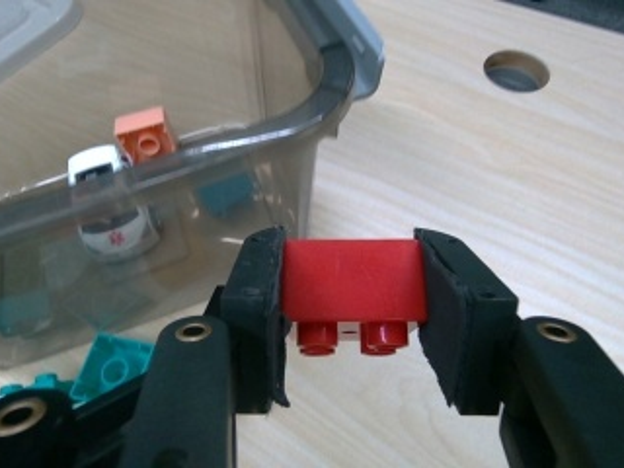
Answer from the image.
Tell me which of the point at (125, 119) and the red brick at (350, 283) is more distant from the lens.
point at (125, 119)
Please tell me the depth of the point at (10, 207) as seen from the camera. Give it in millimeters.
120
What depth does the camera see the point at (584, 178) at? Give it in millimeters.
276
What is the true 3D distance from the red brick at (350, 283) to the point at (584, 178)? Give it in millimeters.
254
Depth reading at the point at (367, 30)? Give it in millimeters.
177
Which of the point at (92, 139) and the point at (316, 98) is at the greater distance from the camera?
point at (92, 139)
